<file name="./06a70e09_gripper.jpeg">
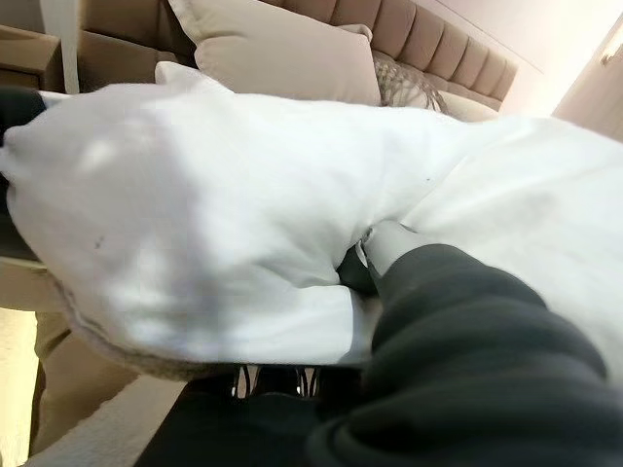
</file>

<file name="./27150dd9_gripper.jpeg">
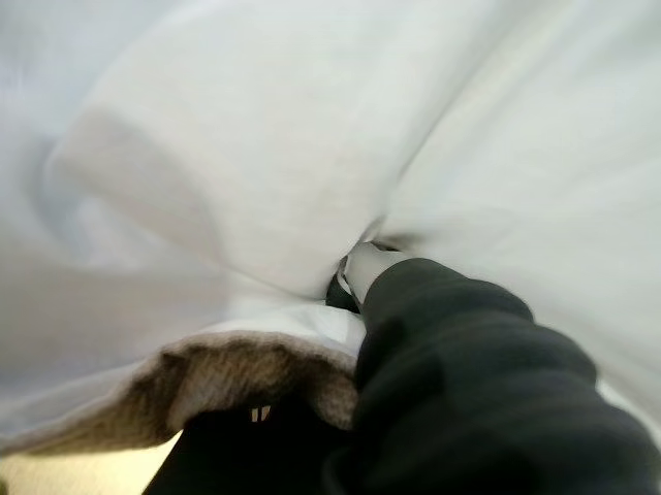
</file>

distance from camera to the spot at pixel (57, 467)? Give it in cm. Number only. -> 37.7
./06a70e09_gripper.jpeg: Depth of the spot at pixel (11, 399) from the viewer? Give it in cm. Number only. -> 48.2
